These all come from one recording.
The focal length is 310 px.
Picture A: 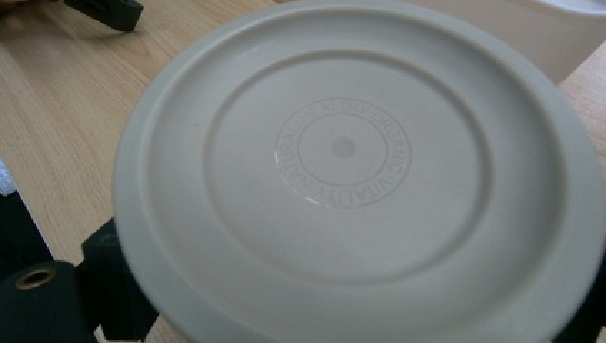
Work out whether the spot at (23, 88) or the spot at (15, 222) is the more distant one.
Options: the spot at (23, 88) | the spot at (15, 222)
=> the spot at (23, 88)
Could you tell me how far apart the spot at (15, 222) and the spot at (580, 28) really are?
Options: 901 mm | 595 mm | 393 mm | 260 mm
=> 260 mm
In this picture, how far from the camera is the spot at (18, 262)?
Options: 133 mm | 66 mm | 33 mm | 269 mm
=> 133 mm
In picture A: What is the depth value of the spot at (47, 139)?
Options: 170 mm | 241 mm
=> 170 mm
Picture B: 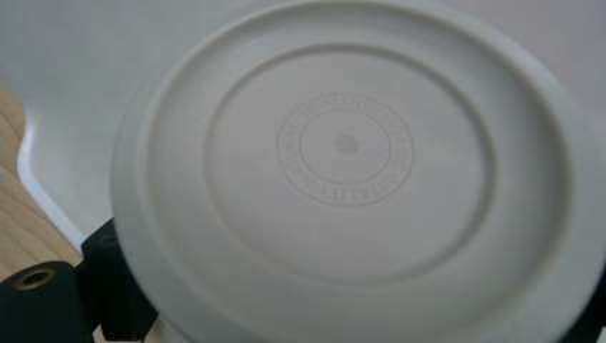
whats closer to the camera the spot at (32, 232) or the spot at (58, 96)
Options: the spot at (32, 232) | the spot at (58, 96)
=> the spot at (58, 96)
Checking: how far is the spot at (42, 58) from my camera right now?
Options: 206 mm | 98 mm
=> 98 mm
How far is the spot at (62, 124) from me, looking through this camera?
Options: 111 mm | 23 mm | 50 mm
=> 111 mm
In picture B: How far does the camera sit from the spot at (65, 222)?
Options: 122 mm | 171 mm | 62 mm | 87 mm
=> 87 mm
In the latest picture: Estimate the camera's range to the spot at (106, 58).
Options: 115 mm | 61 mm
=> 115 mm
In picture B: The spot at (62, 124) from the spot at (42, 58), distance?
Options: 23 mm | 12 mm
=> 23 mm
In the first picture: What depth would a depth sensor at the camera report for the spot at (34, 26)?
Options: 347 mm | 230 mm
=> 230 mm
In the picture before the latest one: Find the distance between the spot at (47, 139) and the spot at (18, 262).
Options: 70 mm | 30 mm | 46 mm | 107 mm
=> 70 mm
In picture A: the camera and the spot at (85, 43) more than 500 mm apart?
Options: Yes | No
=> No
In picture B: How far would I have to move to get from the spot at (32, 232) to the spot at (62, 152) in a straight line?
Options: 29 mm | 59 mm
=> 59 mm
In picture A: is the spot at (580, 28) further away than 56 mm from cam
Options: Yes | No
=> Yes
